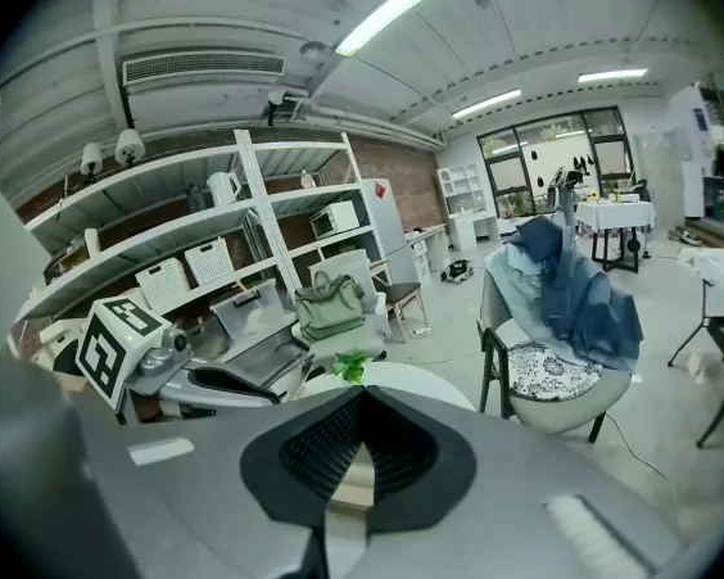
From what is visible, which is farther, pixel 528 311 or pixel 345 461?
pixel 528 311

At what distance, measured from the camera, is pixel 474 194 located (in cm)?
370.2

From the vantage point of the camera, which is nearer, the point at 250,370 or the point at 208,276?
the point at 208,276

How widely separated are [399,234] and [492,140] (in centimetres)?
377.9

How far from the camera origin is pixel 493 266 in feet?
2.040

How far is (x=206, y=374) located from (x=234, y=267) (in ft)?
5.836

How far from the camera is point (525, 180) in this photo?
3087mm

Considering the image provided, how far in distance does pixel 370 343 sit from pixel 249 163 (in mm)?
1424

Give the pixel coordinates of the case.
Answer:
(349,475)

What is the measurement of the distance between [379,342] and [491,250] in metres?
3.304

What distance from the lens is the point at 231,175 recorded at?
3.624ft

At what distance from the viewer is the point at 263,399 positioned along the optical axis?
0.151 metres

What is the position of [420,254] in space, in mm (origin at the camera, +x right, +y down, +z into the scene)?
(789, -473, 2542)

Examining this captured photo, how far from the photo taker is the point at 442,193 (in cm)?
412.6

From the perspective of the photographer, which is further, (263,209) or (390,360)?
(390,360)

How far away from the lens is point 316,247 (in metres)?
1.453

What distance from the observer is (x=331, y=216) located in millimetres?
1621

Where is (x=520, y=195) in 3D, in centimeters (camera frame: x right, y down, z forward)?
(349.7, -210.5, 332.9)
